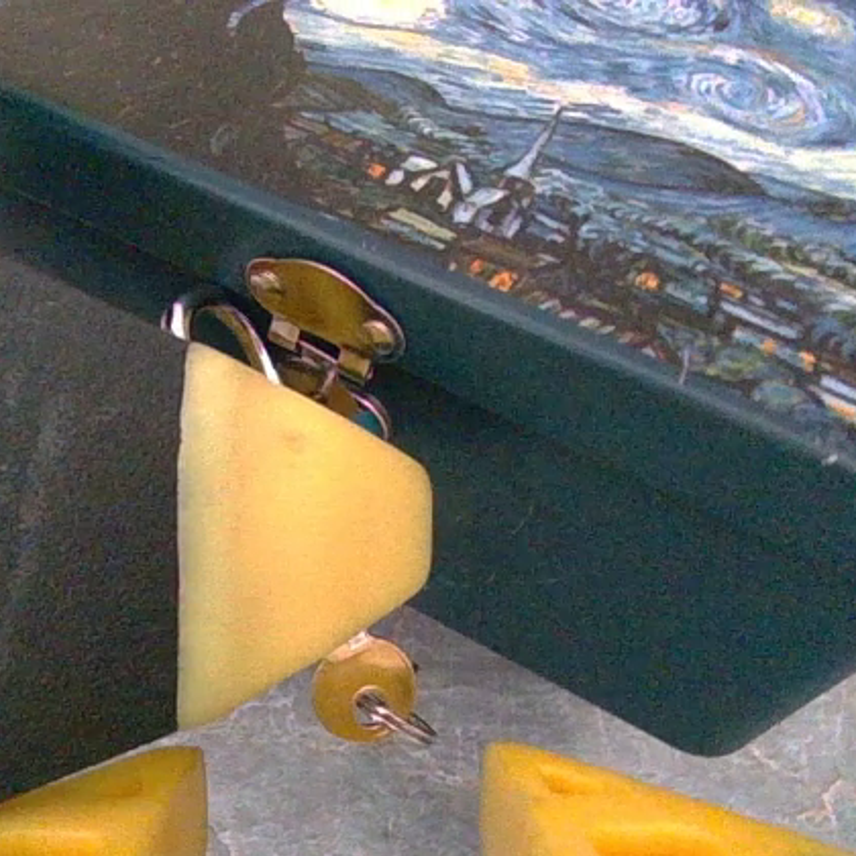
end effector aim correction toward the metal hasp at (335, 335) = Left by 0.1 centimetres, then up by 4.4 centimetres
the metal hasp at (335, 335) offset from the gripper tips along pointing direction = 3.4 centimetres
